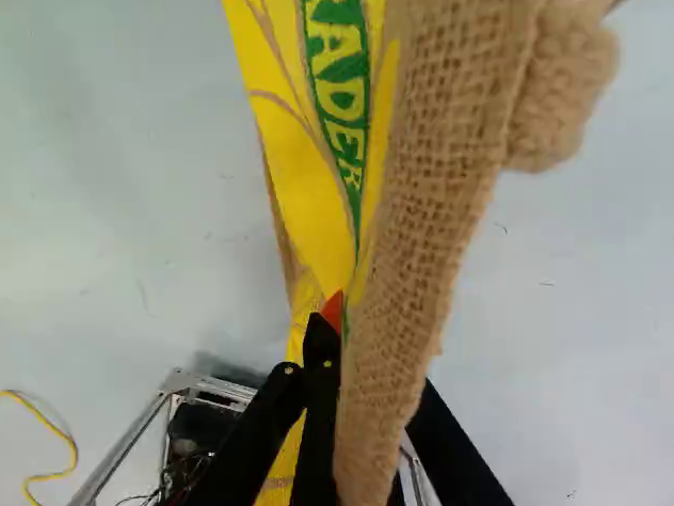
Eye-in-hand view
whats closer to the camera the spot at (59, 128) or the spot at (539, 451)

the spot at (59, 128)

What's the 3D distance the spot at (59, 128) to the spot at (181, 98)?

0.233 metres

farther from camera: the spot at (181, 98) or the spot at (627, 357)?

the spot at (627, 357)

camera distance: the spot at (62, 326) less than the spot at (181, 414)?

no

